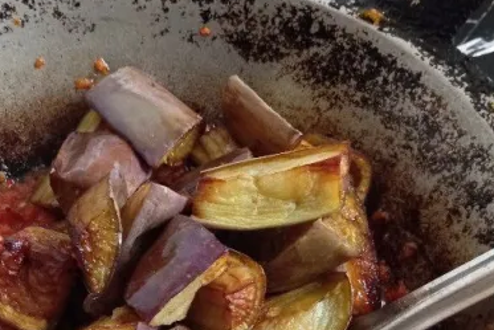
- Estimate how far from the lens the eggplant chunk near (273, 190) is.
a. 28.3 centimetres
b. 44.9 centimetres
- b
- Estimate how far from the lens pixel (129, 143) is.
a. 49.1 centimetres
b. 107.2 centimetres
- a
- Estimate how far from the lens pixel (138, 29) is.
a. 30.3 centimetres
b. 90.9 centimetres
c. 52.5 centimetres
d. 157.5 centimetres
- c
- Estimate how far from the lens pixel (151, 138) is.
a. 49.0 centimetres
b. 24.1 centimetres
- a
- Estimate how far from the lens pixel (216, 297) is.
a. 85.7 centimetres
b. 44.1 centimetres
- b
